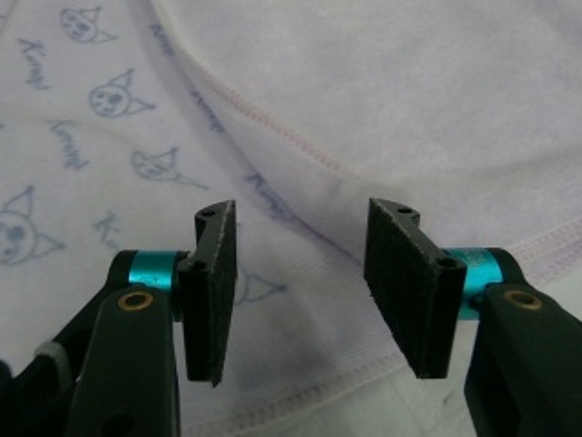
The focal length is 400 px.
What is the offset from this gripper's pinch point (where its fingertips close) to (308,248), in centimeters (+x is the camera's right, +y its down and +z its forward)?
(0.5, 0.3, 1.4)

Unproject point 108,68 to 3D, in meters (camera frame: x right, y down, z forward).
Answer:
(-0.085, -0.070, 0.178)

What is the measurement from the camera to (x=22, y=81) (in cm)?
17.5

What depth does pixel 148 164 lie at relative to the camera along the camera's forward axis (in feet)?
0.507

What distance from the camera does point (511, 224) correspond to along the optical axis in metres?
0.143

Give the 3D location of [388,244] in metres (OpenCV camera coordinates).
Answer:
(0.022, 0.006, 0.094)

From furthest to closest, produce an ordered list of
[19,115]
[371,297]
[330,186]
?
[19,115] → [330,186] → [371,297]

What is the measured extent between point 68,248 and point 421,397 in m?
0.128

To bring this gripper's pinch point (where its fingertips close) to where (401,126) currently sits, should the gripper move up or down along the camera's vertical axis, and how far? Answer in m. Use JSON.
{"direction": "up", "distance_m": 0.043}

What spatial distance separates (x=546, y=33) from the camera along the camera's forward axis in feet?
0.614

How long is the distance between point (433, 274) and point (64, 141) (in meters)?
0.154

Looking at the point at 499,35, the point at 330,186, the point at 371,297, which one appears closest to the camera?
the point at 371,297

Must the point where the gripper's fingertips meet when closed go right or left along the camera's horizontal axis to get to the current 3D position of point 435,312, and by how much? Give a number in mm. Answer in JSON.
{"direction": "right", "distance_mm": 26}

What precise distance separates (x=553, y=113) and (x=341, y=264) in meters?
0.115

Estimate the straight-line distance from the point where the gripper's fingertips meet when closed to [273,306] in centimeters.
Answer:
2.9

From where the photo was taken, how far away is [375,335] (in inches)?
4.20

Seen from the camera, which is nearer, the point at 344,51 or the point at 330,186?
the point at 330,186

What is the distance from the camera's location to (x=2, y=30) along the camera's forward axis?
19.2 cm

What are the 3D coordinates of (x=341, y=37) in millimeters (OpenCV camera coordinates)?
(23, -84, 186)

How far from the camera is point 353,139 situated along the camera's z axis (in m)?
0.159

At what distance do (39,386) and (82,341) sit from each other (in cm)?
1.1

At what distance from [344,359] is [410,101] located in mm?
108

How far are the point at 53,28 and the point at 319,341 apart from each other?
0.654 ft

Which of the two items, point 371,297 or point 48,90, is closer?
point 371,297

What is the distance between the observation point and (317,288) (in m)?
0.115

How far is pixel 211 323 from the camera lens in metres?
0.075
